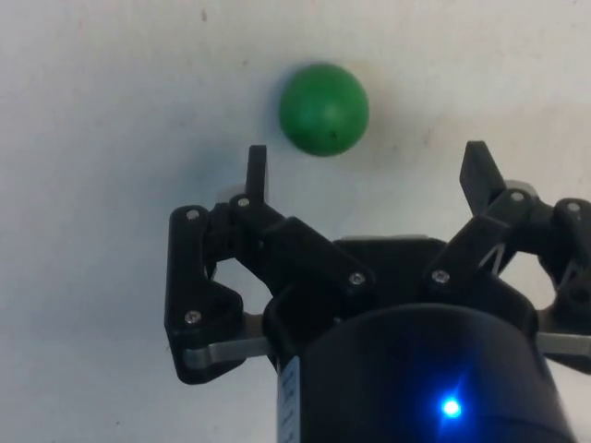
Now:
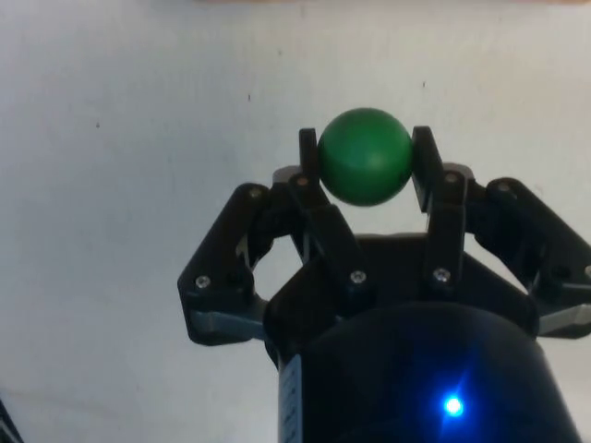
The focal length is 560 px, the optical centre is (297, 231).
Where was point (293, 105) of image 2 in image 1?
[255, 34]
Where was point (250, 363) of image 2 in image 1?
[249, 393]
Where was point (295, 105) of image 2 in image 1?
[258, 34]
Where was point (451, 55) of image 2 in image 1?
out of view
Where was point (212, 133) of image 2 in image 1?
[140, 88]
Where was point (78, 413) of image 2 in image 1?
out of view
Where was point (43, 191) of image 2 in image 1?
out of view
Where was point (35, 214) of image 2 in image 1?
out of view
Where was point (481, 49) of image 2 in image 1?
out of view
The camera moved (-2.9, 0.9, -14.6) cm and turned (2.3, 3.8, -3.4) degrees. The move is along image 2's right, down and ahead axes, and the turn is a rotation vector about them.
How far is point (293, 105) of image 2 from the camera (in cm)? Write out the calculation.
In image 1: (255, 34)
Lens distortion: small
With the camera's turn undone = (255, 34) rotated by (-2.3, -3.8, 3.4) degrees = (229, 55)
Parallax in x = 229 - 293 = -64 px
Pixels from centre = 229 - 297 = -68 px
Depth = (focal length · move right - pixels from centre · move ahead) / parallax = (560 · (-2.9) - (-68) · (-14.6)) / (-64) = (-1624 - 992.8) / (-64) = -2616.8 / (-64) = 40.9 cm
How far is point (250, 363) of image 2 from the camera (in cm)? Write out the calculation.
In image 1: (249, 393)
Lens distortion: small
With the camera's turn undone = (249, 393) rotated by (-2.3, -3.8, 3.4) degrees = (200, 415)
Parallax in y = 415 - 363 = 52 px
Pixels from centre = 415 - 231 = 184 px
Depth = (focal length · move down - pixels from centre · move ahead) / parallax = (560 · 0.9 - 184 · (-14.6)) / 52 = (504 - (-2686.4)) / 52 = 3190.4 / 52 = 61.4 cm
